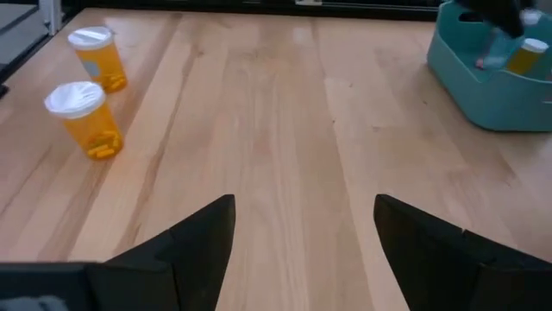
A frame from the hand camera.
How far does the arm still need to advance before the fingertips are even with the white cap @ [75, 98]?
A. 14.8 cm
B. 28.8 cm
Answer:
A
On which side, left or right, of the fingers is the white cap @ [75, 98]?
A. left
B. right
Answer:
A
